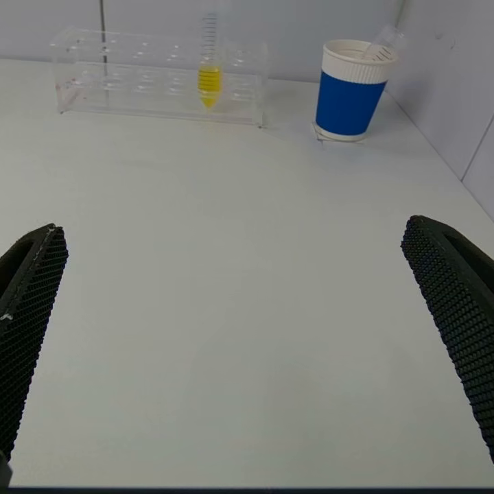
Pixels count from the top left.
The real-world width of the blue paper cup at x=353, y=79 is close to 6.3 centimeters.
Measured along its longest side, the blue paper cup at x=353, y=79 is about 11.1 centimeters.
